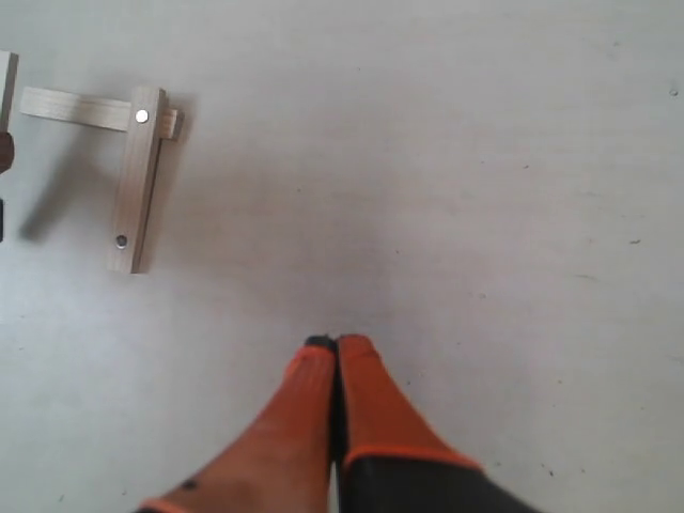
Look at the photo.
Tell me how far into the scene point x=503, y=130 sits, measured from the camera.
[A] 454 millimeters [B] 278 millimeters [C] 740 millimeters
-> [B] 278 millimeters
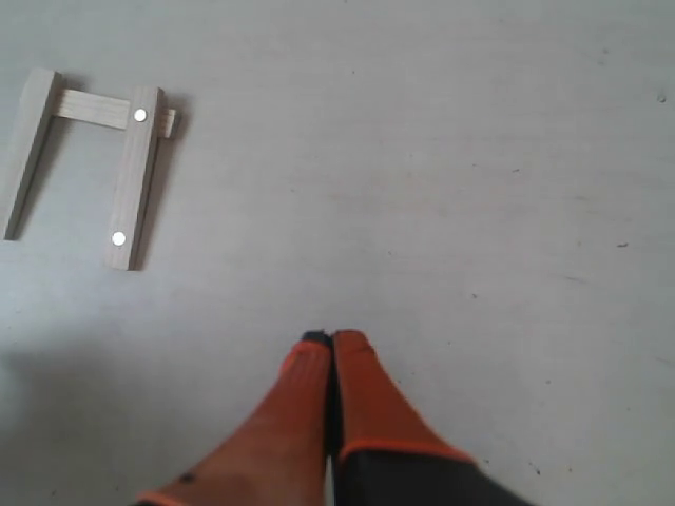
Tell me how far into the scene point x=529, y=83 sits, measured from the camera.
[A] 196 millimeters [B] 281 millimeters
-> [B] 281 millimeters
